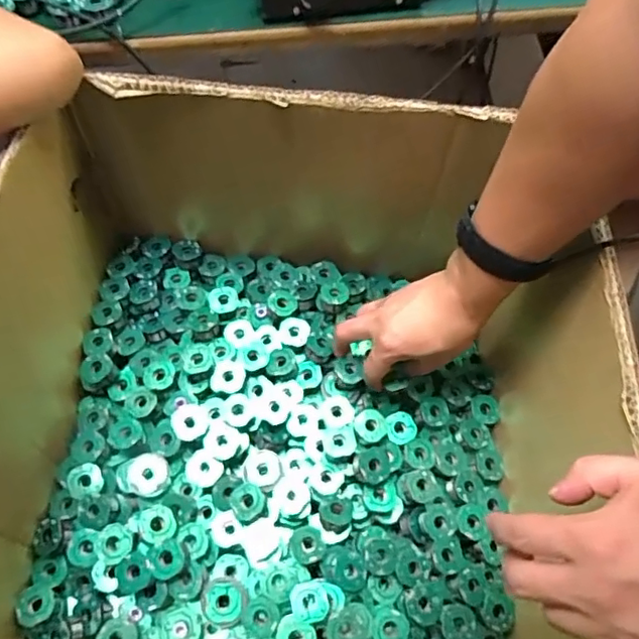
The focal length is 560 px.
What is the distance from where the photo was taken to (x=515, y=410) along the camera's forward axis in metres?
0.55

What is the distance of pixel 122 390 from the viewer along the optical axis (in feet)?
1.91

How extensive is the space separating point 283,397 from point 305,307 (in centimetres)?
10.6

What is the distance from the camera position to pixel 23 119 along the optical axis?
428mm

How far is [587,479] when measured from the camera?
1.071ft

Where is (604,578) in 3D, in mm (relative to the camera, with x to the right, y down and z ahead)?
(146, 132, 288)

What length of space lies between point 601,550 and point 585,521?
0.02 meters

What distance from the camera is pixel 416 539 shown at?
534 mm

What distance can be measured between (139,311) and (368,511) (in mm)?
323

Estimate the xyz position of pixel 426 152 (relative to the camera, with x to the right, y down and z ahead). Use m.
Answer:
(0.096, -0.148, 0.501)

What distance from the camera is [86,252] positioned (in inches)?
22.67

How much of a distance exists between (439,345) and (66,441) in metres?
0.38

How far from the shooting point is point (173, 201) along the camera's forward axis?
23.59 inches

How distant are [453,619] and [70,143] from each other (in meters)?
0.55

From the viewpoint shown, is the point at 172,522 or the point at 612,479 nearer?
the point at 612,479

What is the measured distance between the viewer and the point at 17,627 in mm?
478

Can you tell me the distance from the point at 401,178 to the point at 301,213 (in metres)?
0.12

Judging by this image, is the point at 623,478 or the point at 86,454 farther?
the point at 86,454

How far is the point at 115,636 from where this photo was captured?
0.47 metres

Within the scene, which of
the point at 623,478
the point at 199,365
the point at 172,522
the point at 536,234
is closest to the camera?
the point at 623,478

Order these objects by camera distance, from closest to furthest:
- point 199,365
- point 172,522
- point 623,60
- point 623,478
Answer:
point 623,60
point 623,478
point 172,522
point 199,365

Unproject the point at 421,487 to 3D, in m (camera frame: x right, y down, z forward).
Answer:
(0.099, 0.162, 0.544)

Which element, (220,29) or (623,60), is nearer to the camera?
(623,60)
